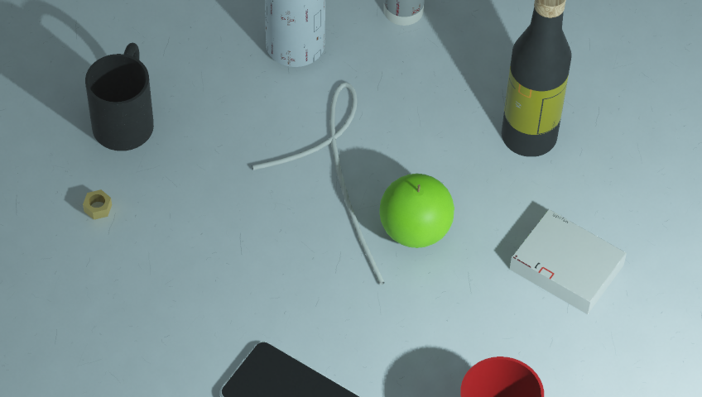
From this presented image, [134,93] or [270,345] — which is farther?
[134,93]

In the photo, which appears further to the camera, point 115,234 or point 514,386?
point 115,234

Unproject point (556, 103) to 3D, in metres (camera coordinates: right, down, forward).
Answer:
(0.210, -0.097, 2.106)

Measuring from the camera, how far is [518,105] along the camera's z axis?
2.109 meters

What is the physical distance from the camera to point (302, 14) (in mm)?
2154

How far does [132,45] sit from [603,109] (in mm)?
508

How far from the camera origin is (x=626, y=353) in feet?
6.696

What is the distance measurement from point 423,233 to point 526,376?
0.650 feet

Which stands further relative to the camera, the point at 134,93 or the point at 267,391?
the point at 134,93

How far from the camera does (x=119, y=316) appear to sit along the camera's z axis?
205.4 centimetres

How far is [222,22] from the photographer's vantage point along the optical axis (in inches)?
89.23

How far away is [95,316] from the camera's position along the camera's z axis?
205.3cm

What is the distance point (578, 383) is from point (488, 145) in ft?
0.970

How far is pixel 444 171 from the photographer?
216.0 cm

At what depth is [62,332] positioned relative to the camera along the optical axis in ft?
6.701

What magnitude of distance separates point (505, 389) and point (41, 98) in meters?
0.605

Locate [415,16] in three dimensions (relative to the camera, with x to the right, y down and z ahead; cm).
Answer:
(7.1, -20.1, 226.2)

